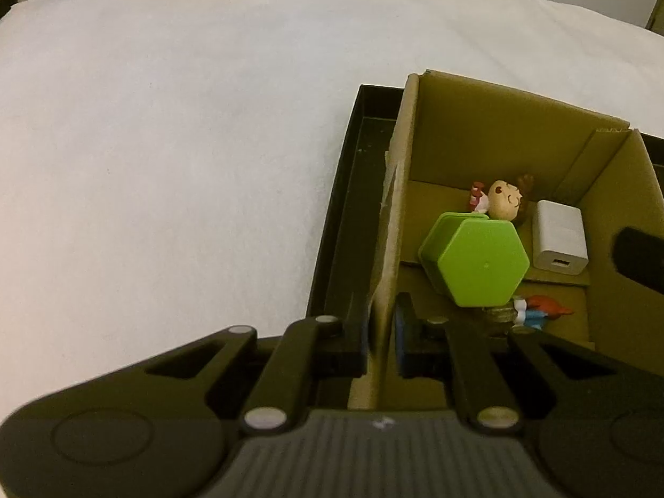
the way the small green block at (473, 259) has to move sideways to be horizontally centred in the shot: left.
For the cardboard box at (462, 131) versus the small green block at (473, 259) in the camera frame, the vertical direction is up.
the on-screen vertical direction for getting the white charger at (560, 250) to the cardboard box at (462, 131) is up
